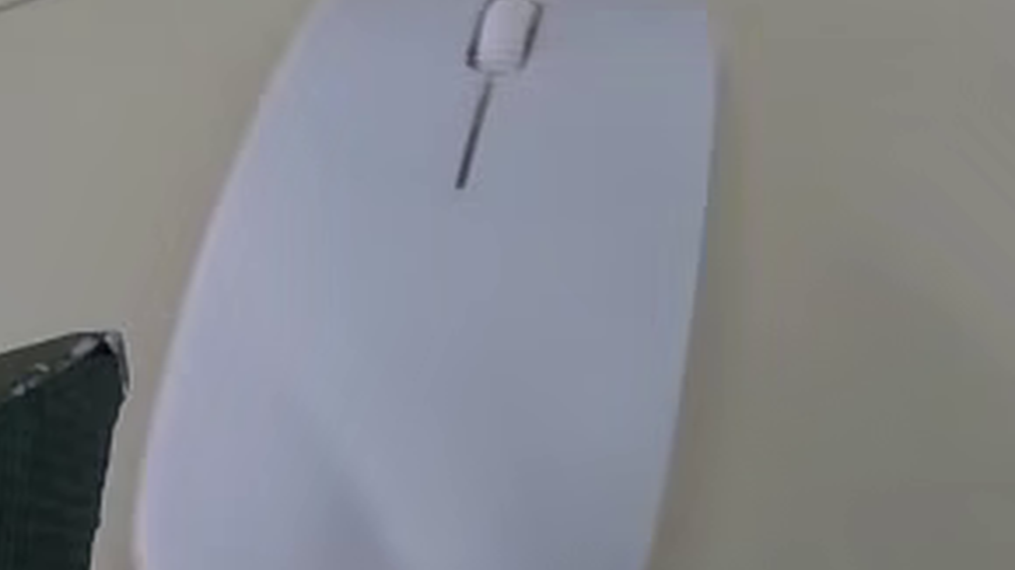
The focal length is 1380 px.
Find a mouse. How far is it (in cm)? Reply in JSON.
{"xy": [425, 365], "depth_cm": 18.1}
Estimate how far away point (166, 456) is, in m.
0.177
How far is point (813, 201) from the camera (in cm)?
19.0
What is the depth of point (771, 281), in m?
0.183
